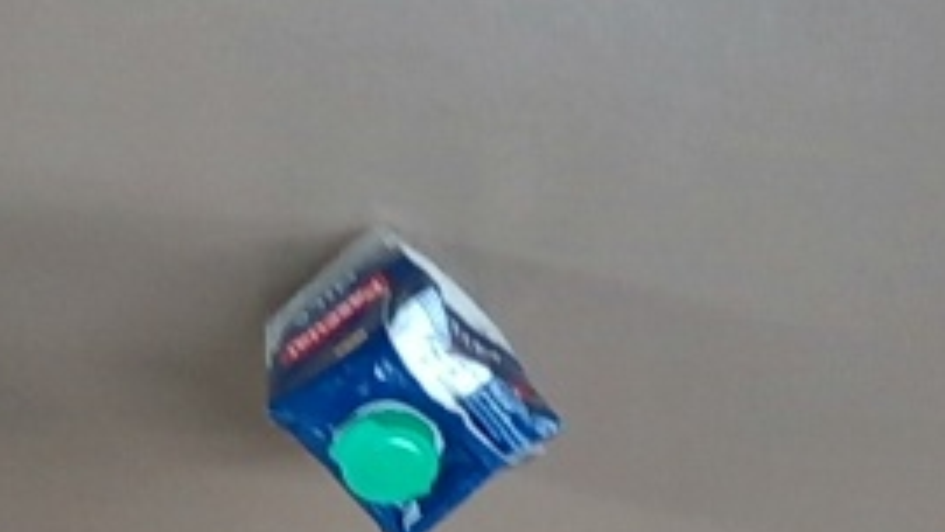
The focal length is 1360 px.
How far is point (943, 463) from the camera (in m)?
0.632
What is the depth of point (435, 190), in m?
0.609
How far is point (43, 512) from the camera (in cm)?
62.6
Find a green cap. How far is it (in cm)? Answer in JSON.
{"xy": [390, 442], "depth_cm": 40.6}
